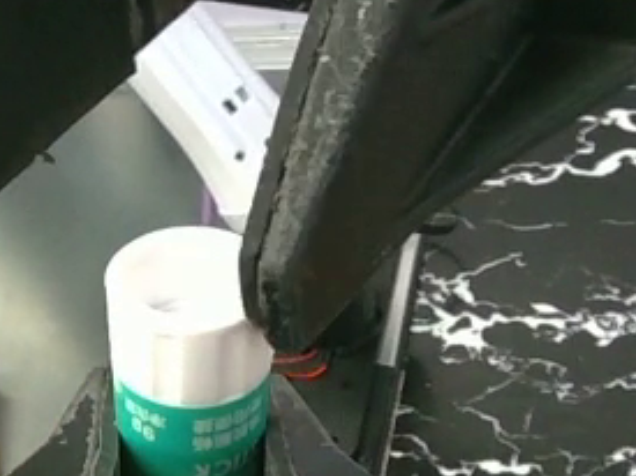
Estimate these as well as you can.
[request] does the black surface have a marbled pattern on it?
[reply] yes, it does
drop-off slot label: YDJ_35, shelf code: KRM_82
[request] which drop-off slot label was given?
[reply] YDJ_35
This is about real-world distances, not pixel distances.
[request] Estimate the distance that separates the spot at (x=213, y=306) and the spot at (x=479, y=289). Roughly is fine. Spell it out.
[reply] fifty-four centimetres
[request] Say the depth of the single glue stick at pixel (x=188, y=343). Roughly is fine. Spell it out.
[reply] ten centimetres
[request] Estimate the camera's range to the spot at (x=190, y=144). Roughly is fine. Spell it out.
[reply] forty-nine centimetres
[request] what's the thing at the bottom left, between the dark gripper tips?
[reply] a white cylinder with a green label
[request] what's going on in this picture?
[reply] a close-up from a gripper camera shows dark gripper parts around a white and green cylinder, with a white object on a grey surface and black marbled stone behind.
